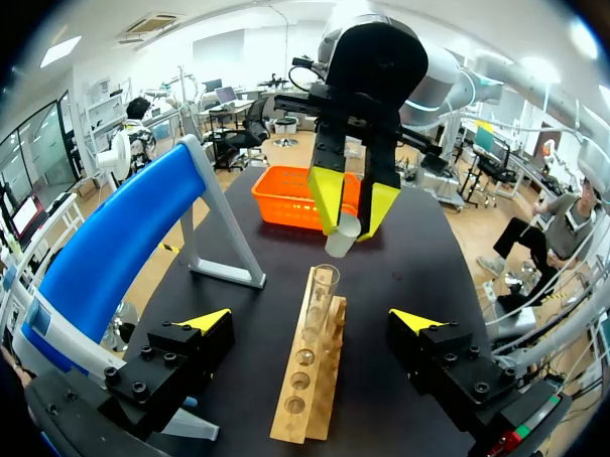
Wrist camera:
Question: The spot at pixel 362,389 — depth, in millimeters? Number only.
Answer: 243

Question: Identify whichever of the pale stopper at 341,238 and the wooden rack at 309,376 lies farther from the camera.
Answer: wooden rack

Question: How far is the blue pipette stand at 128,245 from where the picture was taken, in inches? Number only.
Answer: 5.6

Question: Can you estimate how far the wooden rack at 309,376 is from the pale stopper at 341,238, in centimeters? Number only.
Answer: 17.2

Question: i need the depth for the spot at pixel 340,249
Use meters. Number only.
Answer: 0.140

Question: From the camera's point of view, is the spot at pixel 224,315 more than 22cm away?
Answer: no

